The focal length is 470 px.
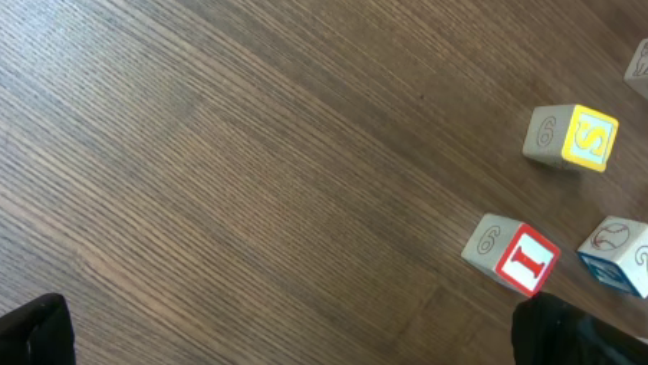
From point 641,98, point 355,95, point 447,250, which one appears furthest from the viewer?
point 641,98

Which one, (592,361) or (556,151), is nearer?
(592,361)

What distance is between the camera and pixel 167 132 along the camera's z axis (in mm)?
221

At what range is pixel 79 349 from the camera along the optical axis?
0.219m

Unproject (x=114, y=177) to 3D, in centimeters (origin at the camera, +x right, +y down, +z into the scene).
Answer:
(-10.0, -0.2, 21.6)

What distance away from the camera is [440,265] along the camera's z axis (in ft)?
0.876

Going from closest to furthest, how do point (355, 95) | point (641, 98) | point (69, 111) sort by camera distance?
point (69, 111) → point (355, 95) → point (641, 98)

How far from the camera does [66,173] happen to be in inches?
8.29

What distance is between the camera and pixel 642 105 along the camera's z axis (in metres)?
0.296

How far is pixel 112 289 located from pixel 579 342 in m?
0.202

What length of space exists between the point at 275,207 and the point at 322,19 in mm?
100

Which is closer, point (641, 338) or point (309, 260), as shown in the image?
point (309, 260)

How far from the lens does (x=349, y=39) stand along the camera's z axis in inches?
9.51

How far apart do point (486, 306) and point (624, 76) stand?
0.165m

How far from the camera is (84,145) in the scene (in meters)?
0.211

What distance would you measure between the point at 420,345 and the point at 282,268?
9.2 centimetres

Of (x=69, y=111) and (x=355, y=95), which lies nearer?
(x=69, y=111)

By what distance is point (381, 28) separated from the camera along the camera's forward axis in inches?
9.67

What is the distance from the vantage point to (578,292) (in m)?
0.294

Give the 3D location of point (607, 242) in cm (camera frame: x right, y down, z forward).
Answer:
(16.3, 3.4, 27.7)

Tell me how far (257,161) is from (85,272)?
0.097 metres

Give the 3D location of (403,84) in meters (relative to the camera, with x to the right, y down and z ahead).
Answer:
(0.042, -0.053, 0.252)

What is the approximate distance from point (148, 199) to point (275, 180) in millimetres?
62
